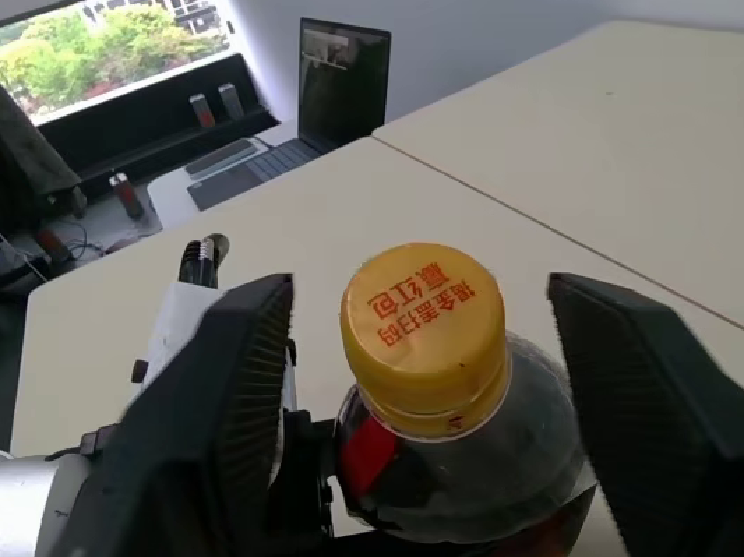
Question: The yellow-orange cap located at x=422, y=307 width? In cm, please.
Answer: about 2.6 centimeters

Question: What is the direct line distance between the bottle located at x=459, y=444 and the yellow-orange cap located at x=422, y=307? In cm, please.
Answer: about 3.6 centimeters

